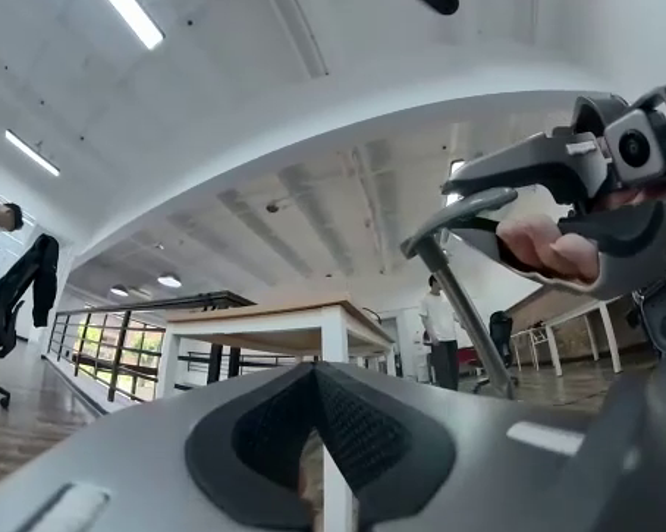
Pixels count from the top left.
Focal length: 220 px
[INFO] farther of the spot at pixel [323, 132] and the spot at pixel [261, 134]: The spot at pixel [261, 134].
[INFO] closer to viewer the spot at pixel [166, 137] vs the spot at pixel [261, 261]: The spot at pixel [166, 137].
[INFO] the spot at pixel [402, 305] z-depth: 15.25 m.
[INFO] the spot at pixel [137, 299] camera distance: 13.31 m.
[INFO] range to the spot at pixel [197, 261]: 13.70 m.
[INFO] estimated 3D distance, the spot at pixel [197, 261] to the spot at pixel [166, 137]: 9.31 m.
